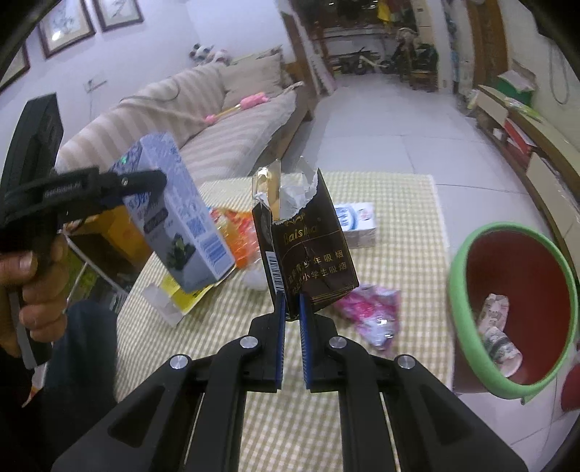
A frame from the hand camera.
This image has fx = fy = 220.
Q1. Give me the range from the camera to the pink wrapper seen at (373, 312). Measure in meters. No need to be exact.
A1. 0.21m

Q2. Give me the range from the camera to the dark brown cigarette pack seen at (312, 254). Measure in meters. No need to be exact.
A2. 0.13m

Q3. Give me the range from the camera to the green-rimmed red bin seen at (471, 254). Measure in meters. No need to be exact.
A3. 0.21m

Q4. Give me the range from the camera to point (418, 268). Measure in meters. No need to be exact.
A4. 0.25m

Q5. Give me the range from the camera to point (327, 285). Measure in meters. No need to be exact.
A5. 0.13m

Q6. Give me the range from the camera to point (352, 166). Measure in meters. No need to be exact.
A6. 1.17m

